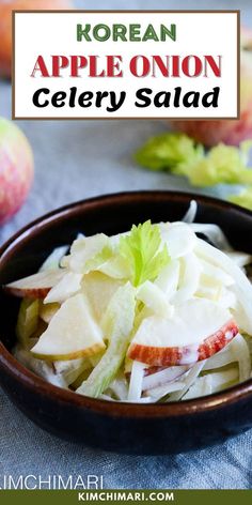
Guess how far the apple wedge located at x=184, y=335 is from the lens. Report lengths in m.
0.541 m
What depth does the camera see point x=95, y=380 at? Report lengths in m.
0.542 m
Tell me if point x=151, y=421 is beyond 0.8 m from the camera. Answer yes or no.
no
How far into the scene is point x=169, y=345, counting from the camera? Report lengths in m.
0.538 m
Find the real distance, not the image one, between point x=151, y=421 and the apple wedge located at x=184, y=335. Report lengths in m.
0.050 m
how about point x=180, y=388, is it farther than 1 m from the camera
Answer yes or no.
no
What is the Euclidean distance between point x=169, y=345 and point x=180, y=388? Report lengths in m.
0.025 m
